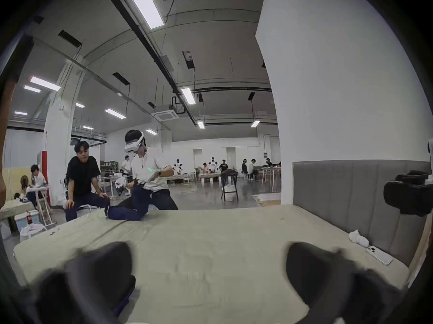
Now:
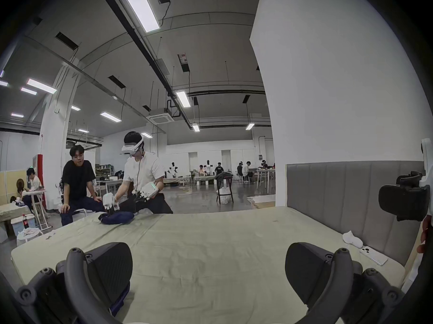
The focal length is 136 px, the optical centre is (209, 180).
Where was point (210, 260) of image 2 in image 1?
[217, 257]
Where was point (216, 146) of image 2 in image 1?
[220, 143]
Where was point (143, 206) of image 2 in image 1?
[148, 203]
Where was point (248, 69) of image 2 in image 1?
[253, 66]
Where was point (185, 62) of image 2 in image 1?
[190, 59]
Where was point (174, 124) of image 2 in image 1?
[178, 120]
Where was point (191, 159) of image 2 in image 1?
[196, 156]
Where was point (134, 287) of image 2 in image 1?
[140, 284]
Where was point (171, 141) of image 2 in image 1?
[176, 138]
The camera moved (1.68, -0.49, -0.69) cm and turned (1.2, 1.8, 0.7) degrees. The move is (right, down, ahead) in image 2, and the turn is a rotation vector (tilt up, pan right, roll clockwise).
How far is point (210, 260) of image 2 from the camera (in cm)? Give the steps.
Match in image 1: (217, 257)
Lens distortion: too large to triangulate
Depth by eye ~ 48.5 cm
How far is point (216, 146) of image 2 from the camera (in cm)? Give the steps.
Match in image 1: (220, 143)
Lens distortion: small
Without the rotation = (220, 143) rotated by (-1.2, -1.8, -0.7) degrees = (215, 146)
Parallax in x = 215 - 216 = -1 px, too small to triangulate
Depth by eye ~ 855.0 cm
